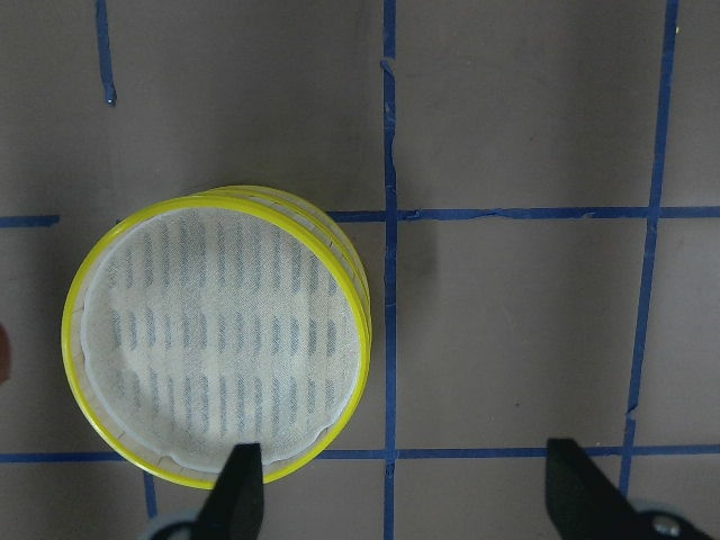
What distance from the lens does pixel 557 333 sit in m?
0.492

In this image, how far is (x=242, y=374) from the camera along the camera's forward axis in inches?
16.18

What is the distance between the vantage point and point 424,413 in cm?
50.9

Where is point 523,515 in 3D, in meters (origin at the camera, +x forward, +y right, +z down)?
(0.533, 0.164, 0.251)

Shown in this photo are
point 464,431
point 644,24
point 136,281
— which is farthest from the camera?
point 464,431

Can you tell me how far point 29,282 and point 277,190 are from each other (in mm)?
251

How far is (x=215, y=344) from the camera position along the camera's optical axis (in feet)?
1.332

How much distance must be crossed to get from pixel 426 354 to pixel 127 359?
0.260 meters

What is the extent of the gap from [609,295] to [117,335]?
0.425 metres

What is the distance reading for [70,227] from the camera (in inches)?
18.66

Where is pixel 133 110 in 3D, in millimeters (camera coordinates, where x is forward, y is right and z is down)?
(452, -198, -138)

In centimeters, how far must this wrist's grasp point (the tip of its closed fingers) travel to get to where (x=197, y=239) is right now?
27.3

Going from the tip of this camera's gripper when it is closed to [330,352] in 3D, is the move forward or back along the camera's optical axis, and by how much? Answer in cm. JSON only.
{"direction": "forward", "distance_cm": 24.5}

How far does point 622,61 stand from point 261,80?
0.307 metres

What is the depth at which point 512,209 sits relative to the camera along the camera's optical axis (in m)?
0.468

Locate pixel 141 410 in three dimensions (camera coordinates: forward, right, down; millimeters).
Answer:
(412, -174, 110)

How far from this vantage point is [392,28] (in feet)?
1.433

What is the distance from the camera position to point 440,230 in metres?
0.472

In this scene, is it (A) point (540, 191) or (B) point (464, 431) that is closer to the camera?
(A) point (540, 191)

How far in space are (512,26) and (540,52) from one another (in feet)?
0.105

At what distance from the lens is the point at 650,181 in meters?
0.462

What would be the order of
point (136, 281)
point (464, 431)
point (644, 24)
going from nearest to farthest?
point (136, 281) < point (644, 24) < point (464, 431)

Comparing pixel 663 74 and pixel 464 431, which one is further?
pixel 464 431

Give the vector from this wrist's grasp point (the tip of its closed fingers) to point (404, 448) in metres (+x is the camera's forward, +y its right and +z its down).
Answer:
(0.357, 0.030, 0.119)

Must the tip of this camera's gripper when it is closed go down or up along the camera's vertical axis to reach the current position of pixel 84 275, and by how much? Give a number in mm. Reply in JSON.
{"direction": "up", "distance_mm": 54}

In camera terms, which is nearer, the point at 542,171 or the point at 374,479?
the point at 542,171

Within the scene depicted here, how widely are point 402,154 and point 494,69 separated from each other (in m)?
0.105
